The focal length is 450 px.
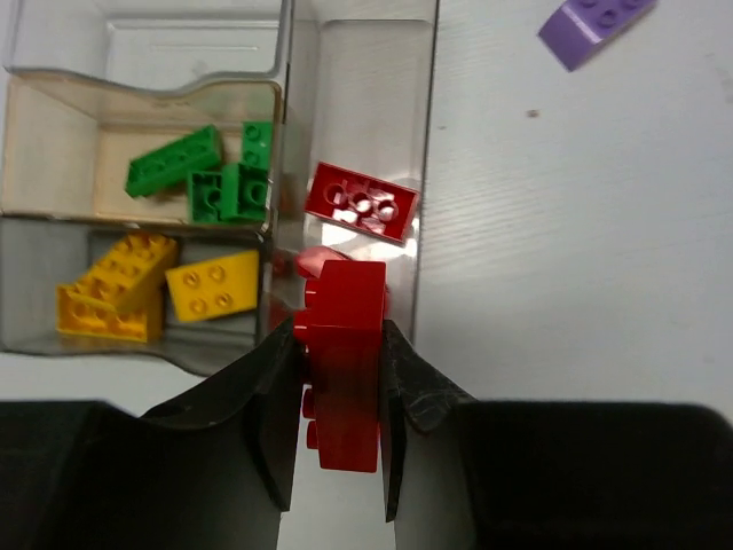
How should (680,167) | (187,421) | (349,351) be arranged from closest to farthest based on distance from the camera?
(187,421)
(349,351)
(680,167)

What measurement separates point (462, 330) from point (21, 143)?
28.5 cm

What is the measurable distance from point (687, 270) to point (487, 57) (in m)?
0.18

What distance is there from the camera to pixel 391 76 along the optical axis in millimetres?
290

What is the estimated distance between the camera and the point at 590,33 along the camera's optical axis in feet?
0.84

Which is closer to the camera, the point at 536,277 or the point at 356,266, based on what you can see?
the point at 356,266

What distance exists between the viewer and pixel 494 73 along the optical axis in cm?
28.1

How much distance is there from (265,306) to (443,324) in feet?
0.38

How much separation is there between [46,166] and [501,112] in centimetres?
28.5

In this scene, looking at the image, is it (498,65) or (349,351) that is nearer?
(349,351)

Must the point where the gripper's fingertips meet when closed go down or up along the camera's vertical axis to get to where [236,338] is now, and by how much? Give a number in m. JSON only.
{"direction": "down", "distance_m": 0.023}

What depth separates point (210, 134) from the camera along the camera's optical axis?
0.29 m

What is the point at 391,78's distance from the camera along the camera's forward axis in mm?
290

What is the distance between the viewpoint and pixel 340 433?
0.15 meters

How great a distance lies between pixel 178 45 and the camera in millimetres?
309

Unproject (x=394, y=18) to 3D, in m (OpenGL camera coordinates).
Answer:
(0.024, 0.169, -0.289)

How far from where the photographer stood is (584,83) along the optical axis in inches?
10.77

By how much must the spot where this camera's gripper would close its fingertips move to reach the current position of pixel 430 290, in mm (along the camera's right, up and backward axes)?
(51, 10, -136)

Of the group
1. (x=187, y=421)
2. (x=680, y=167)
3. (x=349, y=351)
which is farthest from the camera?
(x=680, y=167)

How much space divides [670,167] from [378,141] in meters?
0.18

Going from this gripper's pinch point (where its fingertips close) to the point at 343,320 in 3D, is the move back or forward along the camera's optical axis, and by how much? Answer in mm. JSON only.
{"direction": "back", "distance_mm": 23}

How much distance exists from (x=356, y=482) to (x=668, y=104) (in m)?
0.30

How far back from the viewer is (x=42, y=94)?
26.5 cm

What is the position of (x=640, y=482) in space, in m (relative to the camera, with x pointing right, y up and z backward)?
(0.019, -0.014, -0.030)

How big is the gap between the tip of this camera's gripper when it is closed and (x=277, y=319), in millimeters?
108

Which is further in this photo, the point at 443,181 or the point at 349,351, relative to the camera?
the point at 443,181

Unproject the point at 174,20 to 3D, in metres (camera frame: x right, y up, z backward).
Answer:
(-0.127, 0.180, -0.309)
